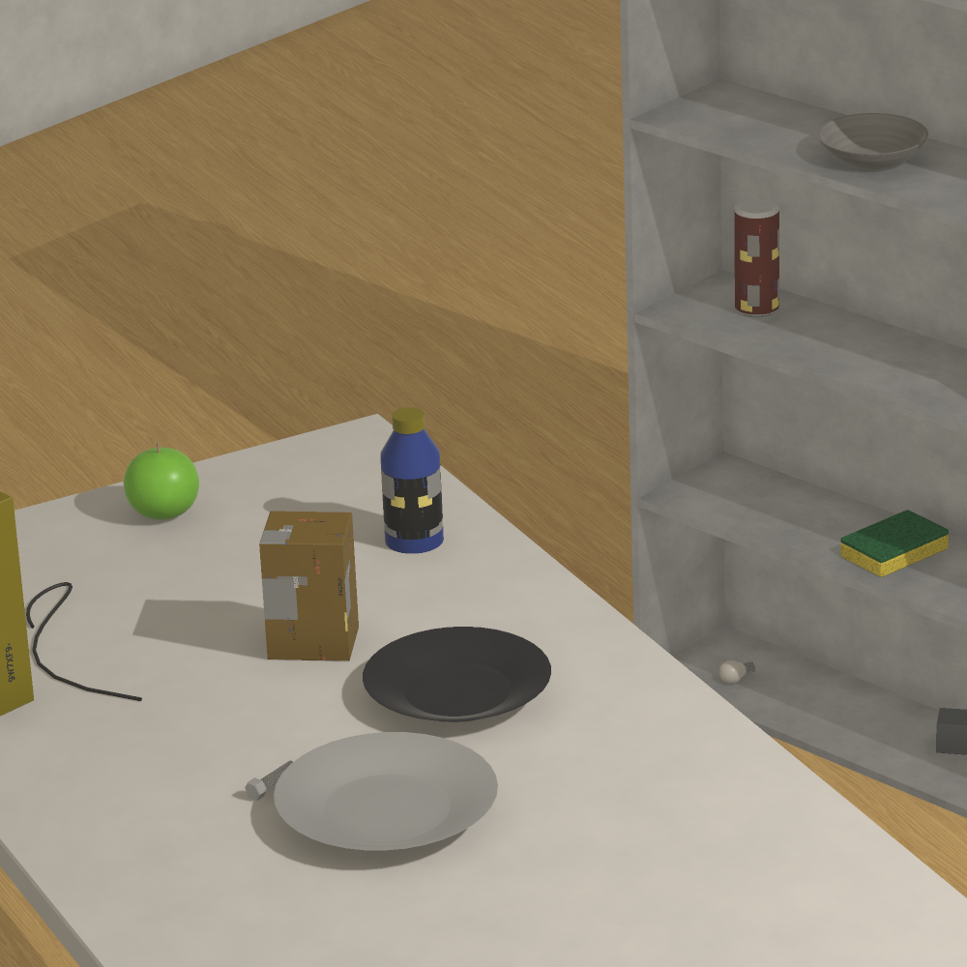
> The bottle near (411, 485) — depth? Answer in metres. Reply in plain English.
Roughly 3.55 m.
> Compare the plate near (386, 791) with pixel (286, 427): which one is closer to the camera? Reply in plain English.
the plate near (386, 791)
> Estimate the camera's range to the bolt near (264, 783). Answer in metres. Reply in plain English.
Looks like 3.20 m.
